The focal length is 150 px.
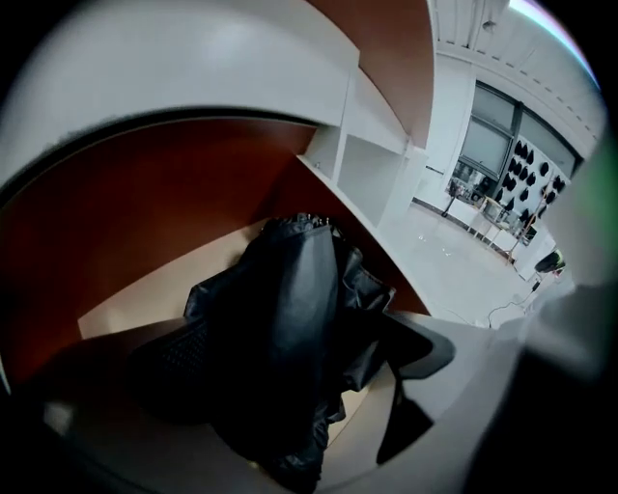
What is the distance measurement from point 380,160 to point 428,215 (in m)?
2.048

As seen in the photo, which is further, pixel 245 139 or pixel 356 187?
pixel 356 187

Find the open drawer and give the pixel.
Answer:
[134, 295]

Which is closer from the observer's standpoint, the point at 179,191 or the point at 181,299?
the point at 179,191

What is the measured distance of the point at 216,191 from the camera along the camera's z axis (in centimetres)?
10.5

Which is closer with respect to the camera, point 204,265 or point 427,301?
point 427,301

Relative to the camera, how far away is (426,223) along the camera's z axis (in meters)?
1.577

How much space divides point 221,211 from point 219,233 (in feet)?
0.106

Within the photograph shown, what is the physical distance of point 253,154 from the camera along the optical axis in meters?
0.100

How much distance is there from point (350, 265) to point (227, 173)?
0.377 feet

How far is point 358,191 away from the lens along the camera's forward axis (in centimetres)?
61.6

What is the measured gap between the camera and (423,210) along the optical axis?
6.368 feet

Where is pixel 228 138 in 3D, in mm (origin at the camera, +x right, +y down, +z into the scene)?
(-50, -68, 74)

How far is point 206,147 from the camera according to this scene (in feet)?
0.226

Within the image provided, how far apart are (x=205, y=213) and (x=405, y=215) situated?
2.059m

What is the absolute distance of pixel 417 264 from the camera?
3.144 feet

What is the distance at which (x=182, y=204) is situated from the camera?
0.089m

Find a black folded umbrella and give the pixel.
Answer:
[289, 310]

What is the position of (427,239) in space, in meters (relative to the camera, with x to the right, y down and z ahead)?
(1.260, -0.043, 1.263)
